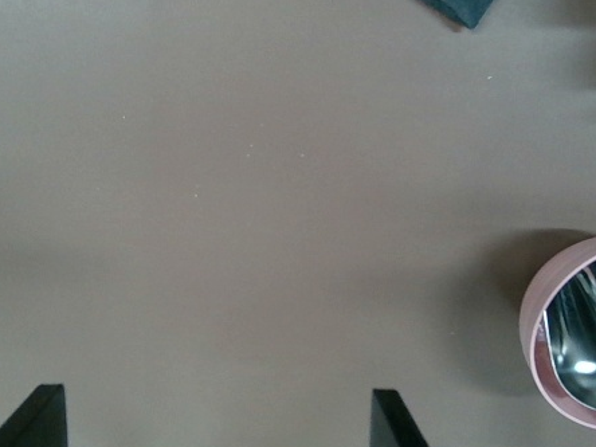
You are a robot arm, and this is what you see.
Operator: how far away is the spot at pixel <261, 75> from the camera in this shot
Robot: 50.0 cm
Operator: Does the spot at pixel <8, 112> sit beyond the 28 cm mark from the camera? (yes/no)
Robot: yes
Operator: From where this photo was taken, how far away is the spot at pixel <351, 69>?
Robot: 50.2 cm
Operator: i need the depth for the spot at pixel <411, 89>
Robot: 51.0 cm
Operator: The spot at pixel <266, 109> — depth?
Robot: 51.0 cm
